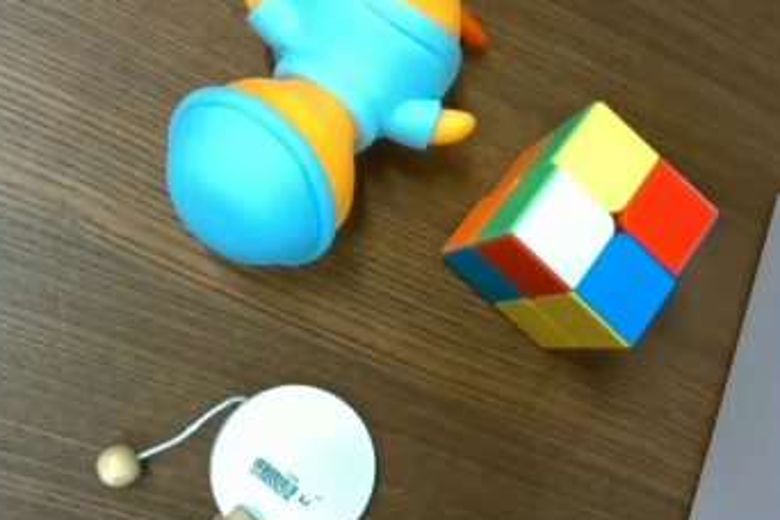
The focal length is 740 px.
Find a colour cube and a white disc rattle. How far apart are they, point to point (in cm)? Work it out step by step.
Colour cube: at (571, 247), depth ≈ 20.2 cm
White disc rattle: at (293, 459), depth ≈ 22.1 cm
Gap across the image ≈ 9.9 cm
Depth gap = 22.1 - 20.2 = 1.9 cm
Straight-line distance = √(gap across the image² + depth gap²) = √(9.9² + 1.9²) = 10.1 cm
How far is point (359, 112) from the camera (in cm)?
20.8
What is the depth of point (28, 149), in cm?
21.4
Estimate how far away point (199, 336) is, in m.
0.225
